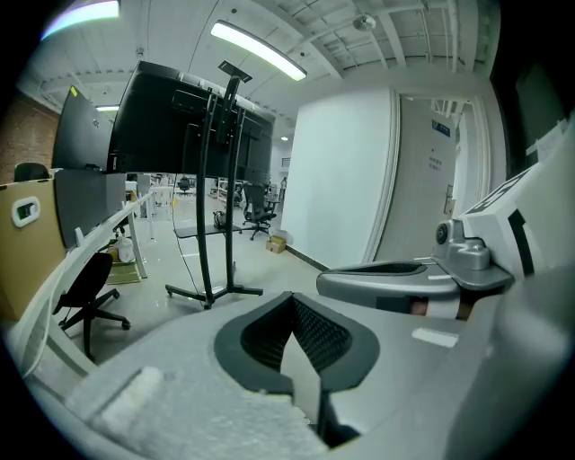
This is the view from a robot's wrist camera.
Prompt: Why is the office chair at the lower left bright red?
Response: That office chair isn't red; it is black.

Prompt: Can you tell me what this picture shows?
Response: A fisheye view of a bright office with desks, office chairs, a big screen seen from behind and a doorway, with grey robot or gripper parts in the foreground.

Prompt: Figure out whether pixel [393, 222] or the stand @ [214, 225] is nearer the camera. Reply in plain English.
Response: I'd say the stand @ [214, 225].

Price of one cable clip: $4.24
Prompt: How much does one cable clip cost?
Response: One cable clip costs $4.24.

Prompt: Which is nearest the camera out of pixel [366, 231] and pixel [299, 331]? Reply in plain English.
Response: I'd say pixel [299, 331].

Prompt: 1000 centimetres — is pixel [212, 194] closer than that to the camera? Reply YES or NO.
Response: YES.

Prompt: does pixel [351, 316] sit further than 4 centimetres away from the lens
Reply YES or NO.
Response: YES.

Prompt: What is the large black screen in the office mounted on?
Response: The large black screen is mounted on a black stand with a wheeled base.

